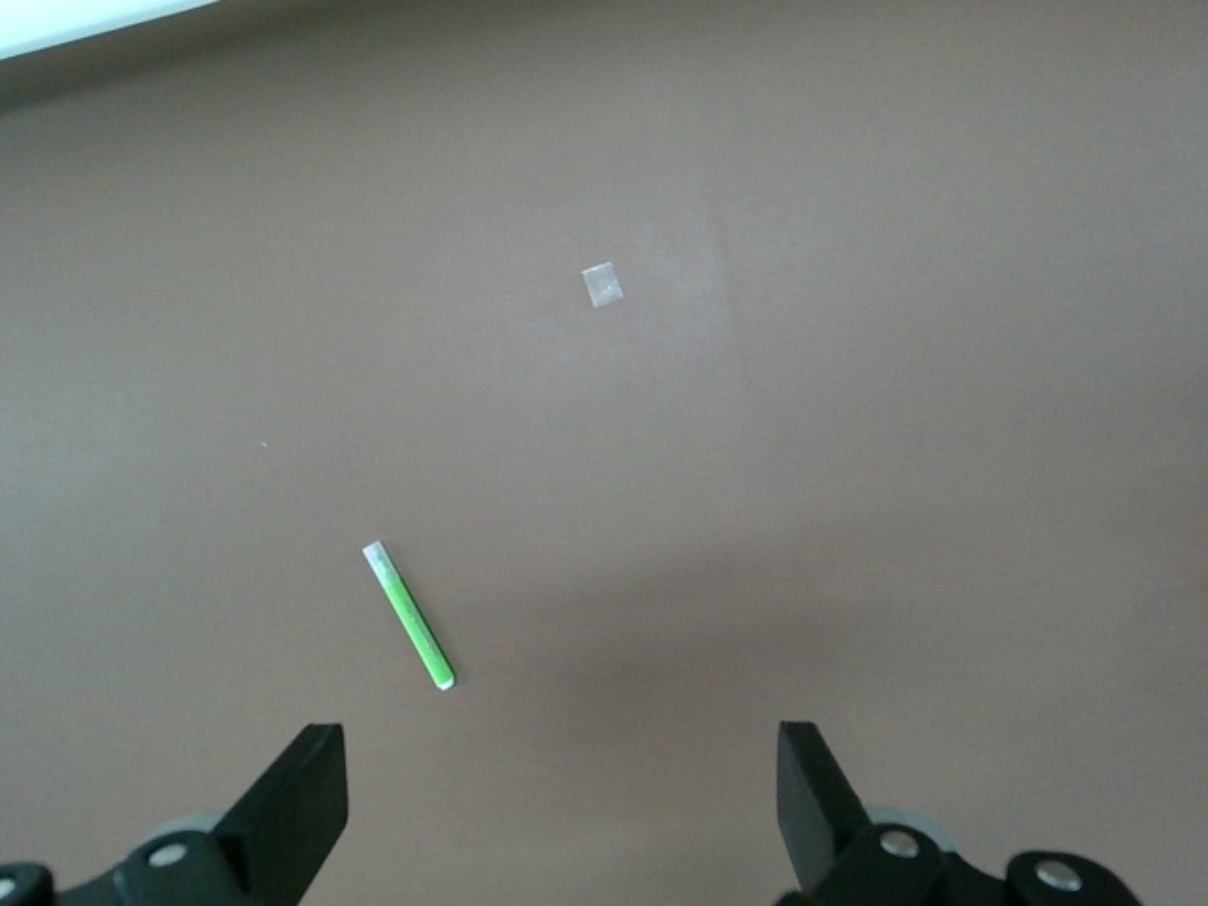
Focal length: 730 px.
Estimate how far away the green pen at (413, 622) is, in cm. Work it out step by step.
Actual size ≈ 13.3 cm
Endpoints: (370, 544), (450, 688)
Size in pixels = √((450 − 370)² + (688 − 544)²) = 165 px
Depth = focal length × actual size ÷ size in pixels = 730 × 13.3 ÷ 165 = 58.8 cm
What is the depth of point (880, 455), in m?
0.557
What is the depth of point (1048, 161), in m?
0.531
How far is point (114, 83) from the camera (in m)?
0.574
